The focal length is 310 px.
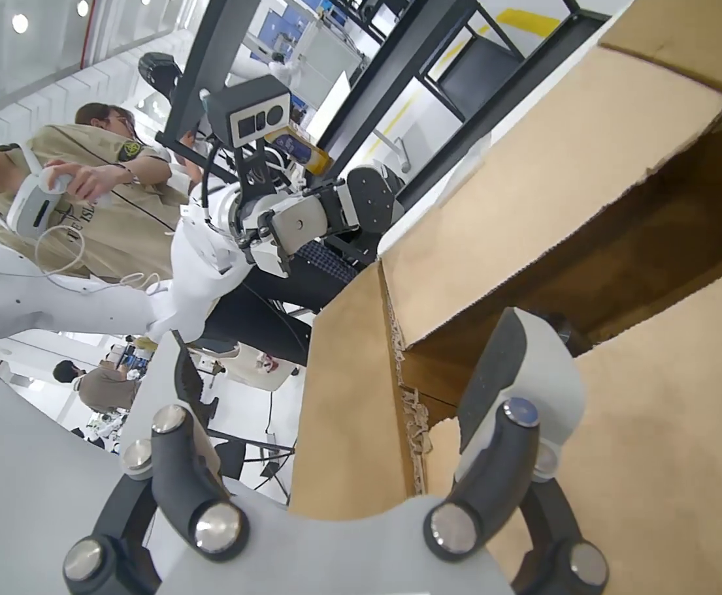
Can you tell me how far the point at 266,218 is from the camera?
0.261 metres

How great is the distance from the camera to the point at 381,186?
0.897 feet

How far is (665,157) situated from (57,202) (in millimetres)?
954

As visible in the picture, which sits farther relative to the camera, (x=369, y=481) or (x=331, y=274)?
(x=331, y=274)

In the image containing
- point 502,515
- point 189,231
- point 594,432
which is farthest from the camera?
point 189,231

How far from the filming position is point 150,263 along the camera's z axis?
2.364ft

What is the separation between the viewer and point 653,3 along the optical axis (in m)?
0.171

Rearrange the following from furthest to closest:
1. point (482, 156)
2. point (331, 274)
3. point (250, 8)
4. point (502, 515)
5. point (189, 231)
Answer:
point (331, 274) → point (250, 8) → point (189, 231) → point (482, 156) → point (502, 515)

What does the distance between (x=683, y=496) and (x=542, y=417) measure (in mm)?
68

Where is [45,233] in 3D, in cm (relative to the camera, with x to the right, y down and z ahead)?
(-67.3, -13.4, 61.7)

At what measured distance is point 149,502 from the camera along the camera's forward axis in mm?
73

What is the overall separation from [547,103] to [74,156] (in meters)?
0.983

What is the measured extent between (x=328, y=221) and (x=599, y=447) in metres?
0.260

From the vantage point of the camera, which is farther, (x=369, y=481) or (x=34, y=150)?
(x=34, y=150)

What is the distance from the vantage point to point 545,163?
200 mm

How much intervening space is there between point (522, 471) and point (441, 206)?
0.245 metres

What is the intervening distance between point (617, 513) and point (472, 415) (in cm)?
7.6

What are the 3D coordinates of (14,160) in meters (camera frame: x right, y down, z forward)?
(-0.823, -0.327, 0.661)

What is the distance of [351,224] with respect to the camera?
0.306m

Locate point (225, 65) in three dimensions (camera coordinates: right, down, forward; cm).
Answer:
(-32.3, -54.6, 70.6)

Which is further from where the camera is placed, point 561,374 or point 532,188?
point 532,188

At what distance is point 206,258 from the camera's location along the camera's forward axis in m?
0.407

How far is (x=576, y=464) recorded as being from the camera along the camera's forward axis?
12.2 cm
